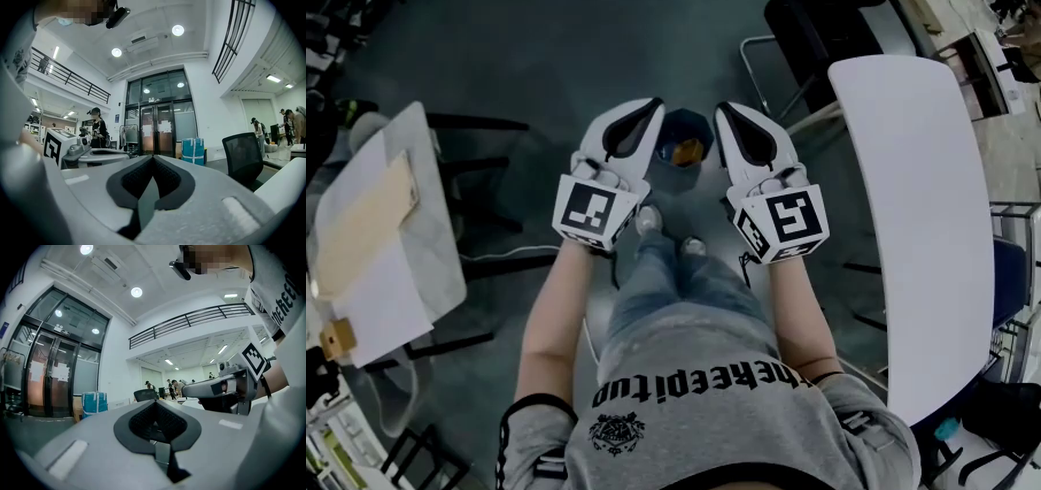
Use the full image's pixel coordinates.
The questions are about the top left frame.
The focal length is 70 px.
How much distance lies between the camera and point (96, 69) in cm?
316.8

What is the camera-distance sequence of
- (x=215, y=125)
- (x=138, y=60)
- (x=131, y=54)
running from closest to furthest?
(x=215, y=125) < (x=131, y=54) < (x=138, y=60)

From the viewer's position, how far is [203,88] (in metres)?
2.476

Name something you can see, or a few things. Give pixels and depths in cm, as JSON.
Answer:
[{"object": "blue box", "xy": [193, 151], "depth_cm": 149.1}]

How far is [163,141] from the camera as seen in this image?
2.952 metres

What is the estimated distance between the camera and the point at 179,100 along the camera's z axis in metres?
2.981

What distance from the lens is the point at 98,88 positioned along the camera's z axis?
132.32 inches

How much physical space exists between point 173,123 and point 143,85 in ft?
8.906

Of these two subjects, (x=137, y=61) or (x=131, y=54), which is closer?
(x=131, y=54)

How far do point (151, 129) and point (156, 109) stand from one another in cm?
91.5

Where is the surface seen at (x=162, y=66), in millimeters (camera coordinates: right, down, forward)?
(501, -2830, 3284)

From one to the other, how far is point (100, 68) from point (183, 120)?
17.897 feet

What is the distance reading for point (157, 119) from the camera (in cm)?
318.8

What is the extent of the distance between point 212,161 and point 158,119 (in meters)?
2.588

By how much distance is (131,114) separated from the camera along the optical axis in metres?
3.813

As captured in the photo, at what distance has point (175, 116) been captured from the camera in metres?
2.970

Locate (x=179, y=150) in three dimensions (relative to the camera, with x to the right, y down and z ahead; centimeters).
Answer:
(80.9, 94.9, 206.7)

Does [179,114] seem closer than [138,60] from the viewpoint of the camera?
Yes
